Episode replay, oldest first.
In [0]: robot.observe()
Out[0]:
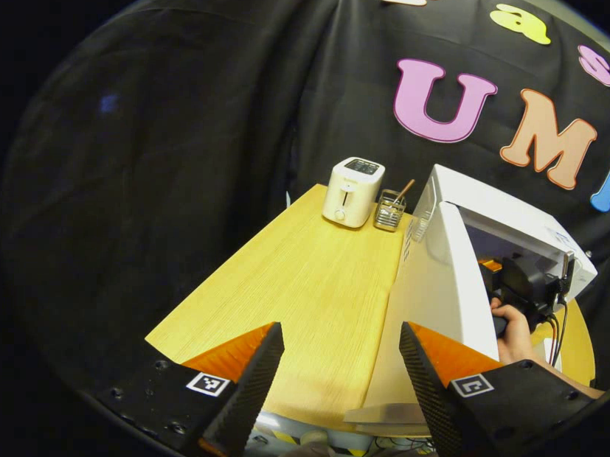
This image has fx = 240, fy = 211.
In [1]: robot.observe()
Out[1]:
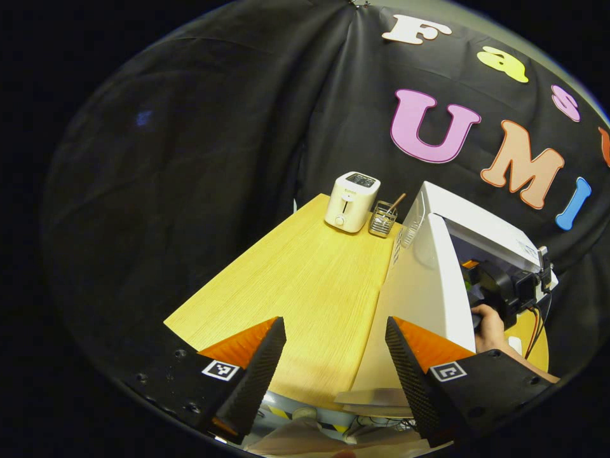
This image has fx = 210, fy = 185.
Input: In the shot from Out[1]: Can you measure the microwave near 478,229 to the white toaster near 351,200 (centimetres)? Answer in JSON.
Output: {"result_cm": 34.8}
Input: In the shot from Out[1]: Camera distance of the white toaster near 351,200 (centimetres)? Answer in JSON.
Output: {"result_cm": 55.4}
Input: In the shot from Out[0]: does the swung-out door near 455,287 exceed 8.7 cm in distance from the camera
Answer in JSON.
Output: {"result": true}
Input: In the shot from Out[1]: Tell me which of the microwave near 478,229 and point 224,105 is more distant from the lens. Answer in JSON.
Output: {"result": "point 224,105"}
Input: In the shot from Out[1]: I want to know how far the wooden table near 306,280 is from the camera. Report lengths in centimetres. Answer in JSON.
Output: {"result_cm": 42.0}
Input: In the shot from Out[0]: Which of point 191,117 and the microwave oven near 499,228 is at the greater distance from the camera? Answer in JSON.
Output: {"result": "point 191,117"}
